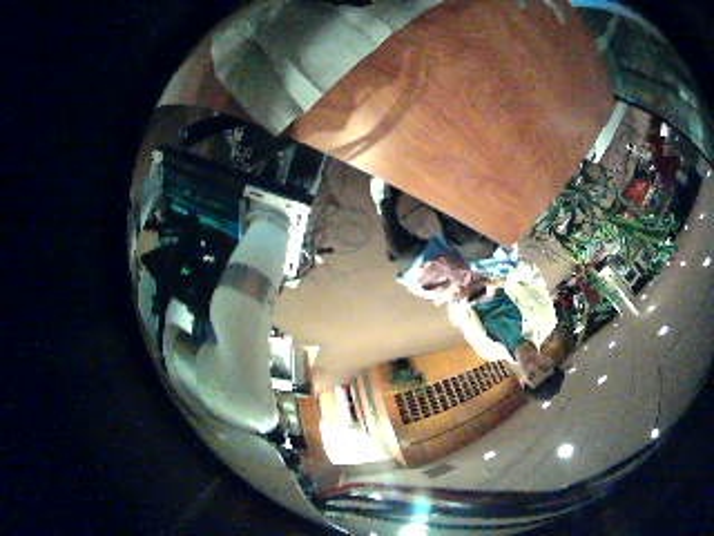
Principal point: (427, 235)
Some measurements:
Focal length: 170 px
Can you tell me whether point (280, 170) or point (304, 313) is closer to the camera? point (280, 170)
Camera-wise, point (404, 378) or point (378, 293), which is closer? point (378, 293)
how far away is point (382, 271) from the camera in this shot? 4.8 ft
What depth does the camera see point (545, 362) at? 1.7 ft
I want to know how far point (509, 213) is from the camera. 1.1 ft
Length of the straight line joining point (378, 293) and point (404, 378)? 10.4 ft
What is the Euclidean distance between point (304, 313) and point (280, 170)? 5.7 ft
